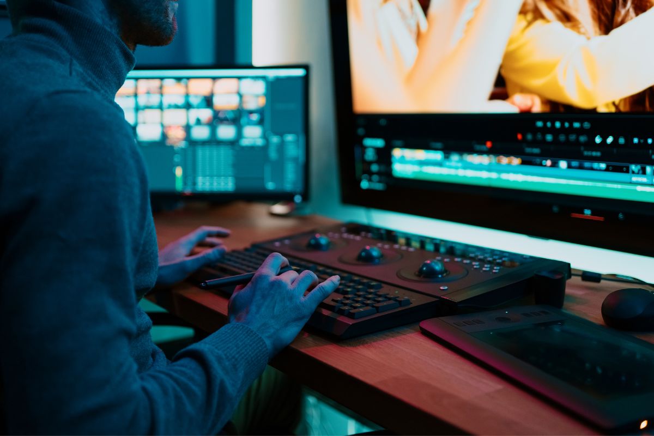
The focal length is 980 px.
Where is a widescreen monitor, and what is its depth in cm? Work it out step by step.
Pixel: (220, 130)
Edge pixels: (125, 115), (307, 144)
Apparent span = sqrt((307 - 125)^2 + (144 - 115)^2) = 184 px
Real span: about 37.6 cm
Distance = focal length * real span / apparent span = 980 * 37.6 / 184 = 200.3 cm
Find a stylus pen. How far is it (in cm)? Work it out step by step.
Pixel: (234, 279)
Edge pixels: (200, 286), (292, 268)
Apparent span = sqrt((292 - 200)^2 + (286 - 268)^2) = 94 px
Real span: about 13.7 cm
Distance = focal length * real span / apparent span = 980 * 13.7 / 94 = 142.8 cm
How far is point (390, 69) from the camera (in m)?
1.89
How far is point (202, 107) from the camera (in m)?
2.00
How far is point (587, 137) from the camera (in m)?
1.58
